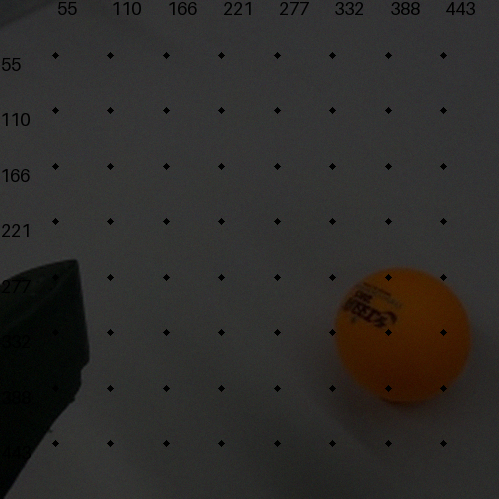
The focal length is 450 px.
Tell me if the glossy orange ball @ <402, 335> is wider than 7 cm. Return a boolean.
False

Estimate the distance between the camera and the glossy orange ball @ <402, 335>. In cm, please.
12.0 cm.

